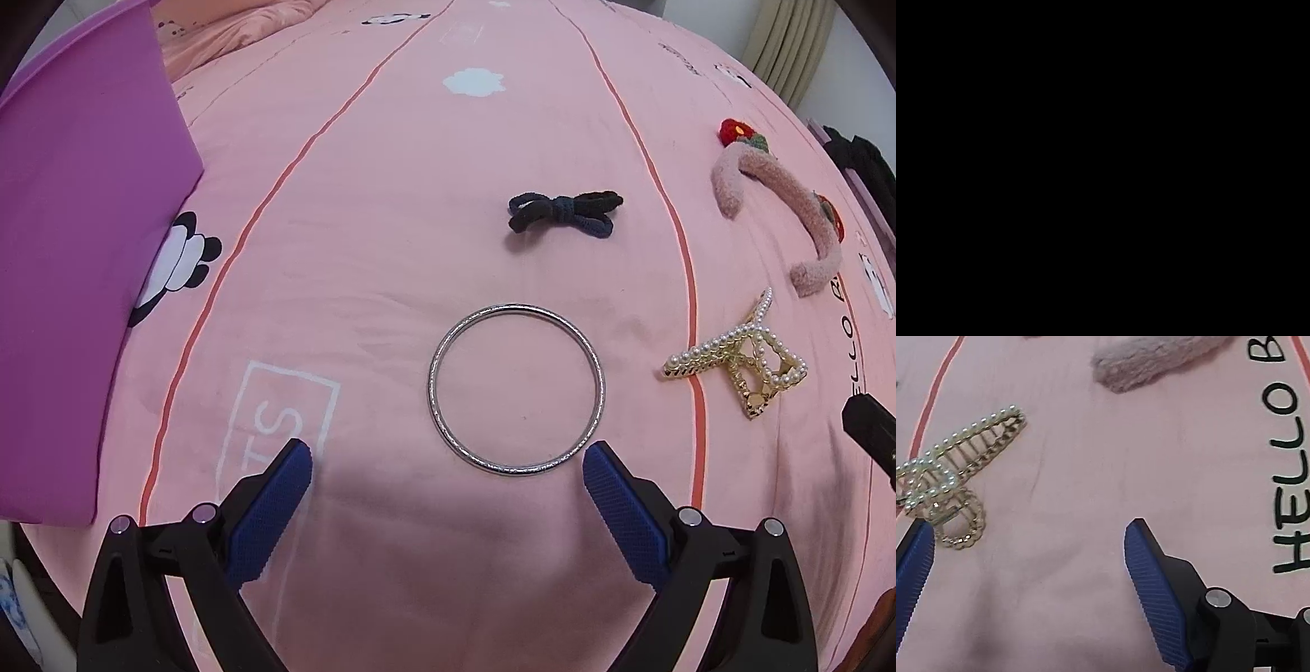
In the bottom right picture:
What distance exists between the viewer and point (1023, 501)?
177mm

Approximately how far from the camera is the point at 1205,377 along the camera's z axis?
188mm

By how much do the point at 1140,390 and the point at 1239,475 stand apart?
0.236 feet

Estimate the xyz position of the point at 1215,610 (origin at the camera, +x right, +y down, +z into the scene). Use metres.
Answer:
(0.028, 0.026, 0.081)

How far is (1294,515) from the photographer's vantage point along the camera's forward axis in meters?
0.16

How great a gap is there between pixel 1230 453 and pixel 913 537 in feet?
0.49

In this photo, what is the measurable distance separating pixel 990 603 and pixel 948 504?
2.07 inches

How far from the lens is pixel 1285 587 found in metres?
0.15

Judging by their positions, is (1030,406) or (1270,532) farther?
(1030,406)

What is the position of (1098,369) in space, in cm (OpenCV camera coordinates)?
(-0.1, -7.2, 18.1)

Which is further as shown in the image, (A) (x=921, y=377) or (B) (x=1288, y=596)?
(A) (x=921, y=377)

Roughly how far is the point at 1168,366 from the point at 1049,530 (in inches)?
4.29

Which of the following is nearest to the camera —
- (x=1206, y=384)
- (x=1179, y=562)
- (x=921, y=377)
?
(x=1179, y=562)

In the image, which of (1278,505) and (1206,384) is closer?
(1278,505)

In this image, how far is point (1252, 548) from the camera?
0.16 metres

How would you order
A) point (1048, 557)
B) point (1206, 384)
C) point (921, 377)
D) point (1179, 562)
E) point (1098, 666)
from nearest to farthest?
point (1179, 562) < point (1098, 666) < point (1048, 557) < point (1206, 384) < point (921, 377)

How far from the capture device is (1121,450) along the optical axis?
0.18m

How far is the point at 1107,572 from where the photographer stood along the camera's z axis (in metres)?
0.16

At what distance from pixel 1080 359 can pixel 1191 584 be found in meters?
0.16

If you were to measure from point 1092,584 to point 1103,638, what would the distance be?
0.03 m

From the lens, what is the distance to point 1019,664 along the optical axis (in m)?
0.15

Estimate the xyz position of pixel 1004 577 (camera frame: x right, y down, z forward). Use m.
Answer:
(-0.046, 0.036, 0.164)

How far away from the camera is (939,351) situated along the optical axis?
0.752 ft
